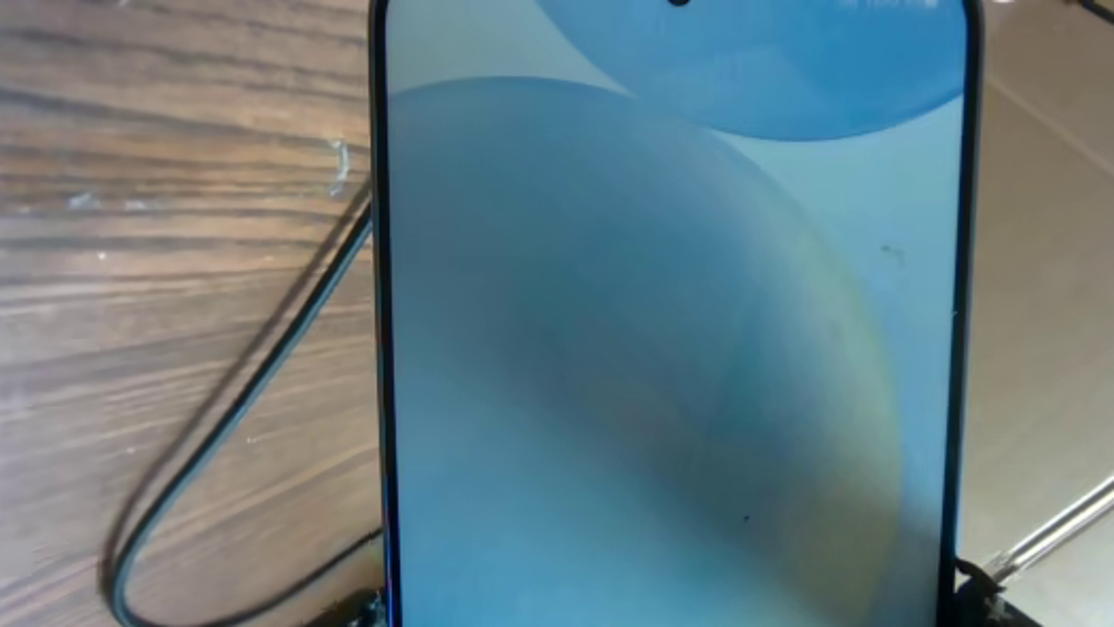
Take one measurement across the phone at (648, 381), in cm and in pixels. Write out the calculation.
True size ≈ 6.6 cm
Endpoints: (388, 381), (962, 381)
Size in pixels = 962 - 388 = 574 px
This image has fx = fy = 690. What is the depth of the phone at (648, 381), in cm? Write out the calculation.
Depth = focal length × true size / size in pixels = 690 × 6.6 / 574 = 7.9 cm
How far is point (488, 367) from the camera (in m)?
0.079
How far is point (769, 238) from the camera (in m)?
0.075
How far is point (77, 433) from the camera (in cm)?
17.8
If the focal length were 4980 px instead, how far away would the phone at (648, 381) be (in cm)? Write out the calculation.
Depth = focal length × true size / size in pixels = 4980 × 6.6 / 574 = 57.3 cm
